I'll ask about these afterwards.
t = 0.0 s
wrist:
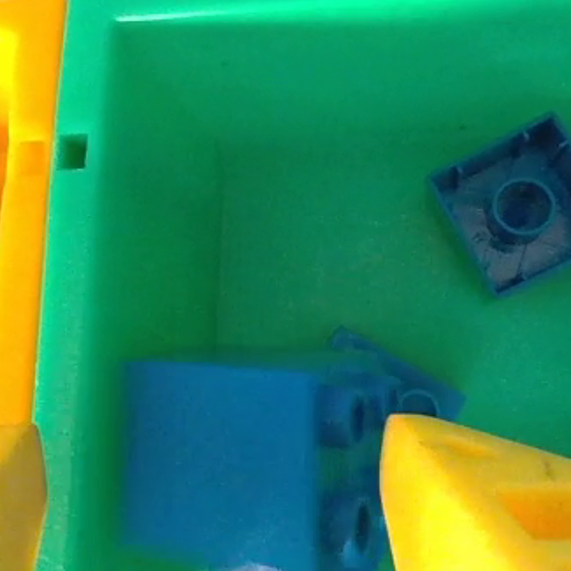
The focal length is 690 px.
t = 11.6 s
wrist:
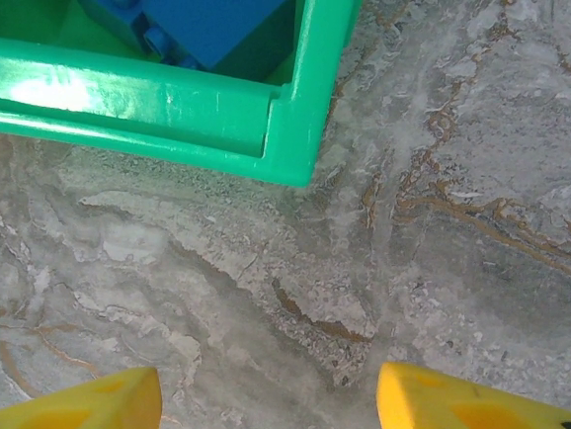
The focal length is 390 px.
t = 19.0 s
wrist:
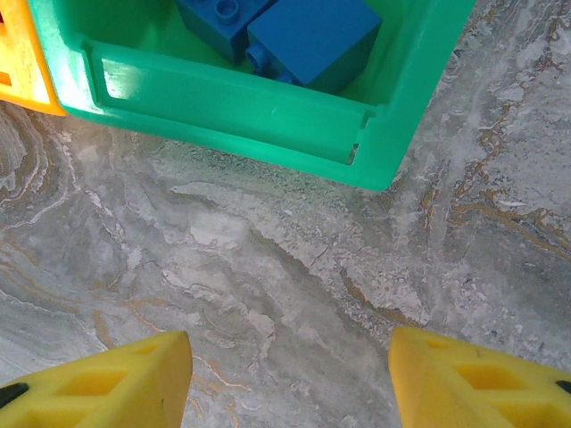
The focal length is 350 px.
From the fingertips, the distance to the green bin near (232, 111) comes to 0.07 m.
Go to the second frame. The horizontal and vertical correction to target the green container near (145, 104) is 0.03 m to the left and 0.06 m up.
